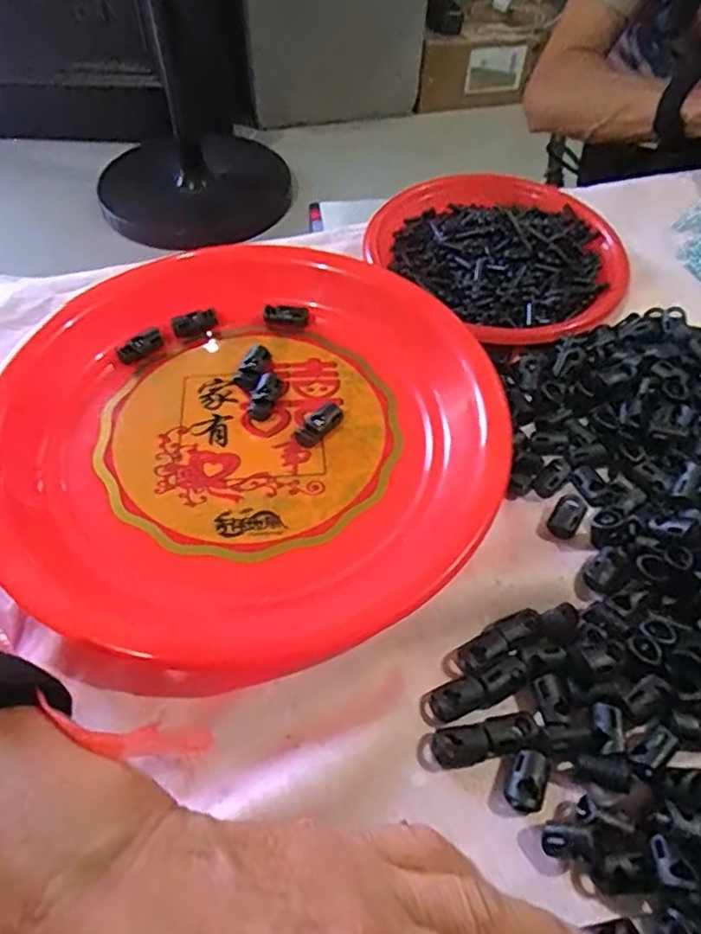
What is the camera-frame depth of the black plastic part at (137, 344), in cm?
36.3
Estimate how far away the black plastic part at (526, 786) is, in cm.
24.0
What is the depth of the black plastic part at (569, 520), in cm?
30.4
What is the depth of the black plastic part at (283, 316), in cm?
38.2
